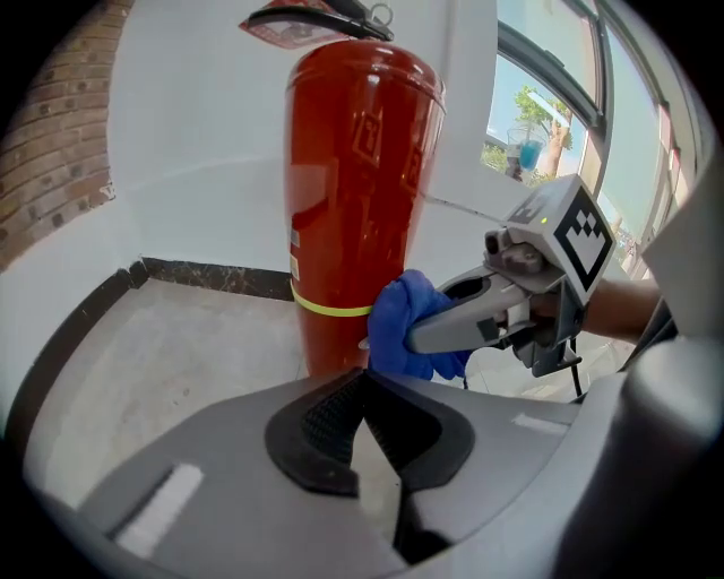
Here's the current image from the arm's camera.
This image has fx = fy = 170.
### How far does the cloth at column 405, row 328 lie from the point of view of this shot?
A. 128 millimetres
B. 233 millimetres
A. 128 millimetres

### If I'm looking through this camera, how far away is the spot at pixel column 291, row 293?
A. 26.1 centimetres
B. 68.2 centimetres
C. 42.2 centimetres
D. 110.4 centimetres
C. 42.2 centimetres

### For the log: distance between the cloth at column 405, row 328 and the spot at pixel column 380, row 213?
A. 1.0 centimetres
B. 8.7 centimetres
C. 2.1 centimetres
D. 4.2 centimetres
B. 8.7 centimetres

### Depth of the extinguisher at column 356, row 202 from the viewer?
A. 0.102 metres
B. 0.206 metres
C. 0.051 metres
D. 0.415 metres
A. 0.102 metres

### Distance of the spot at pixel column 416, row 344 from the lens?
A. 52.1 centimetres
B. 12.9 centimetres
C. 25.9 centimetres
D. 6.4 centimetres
B. 12.9 centimetres

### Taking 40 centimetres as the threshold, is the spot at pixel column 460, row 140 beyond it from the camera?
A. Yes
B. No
B. No

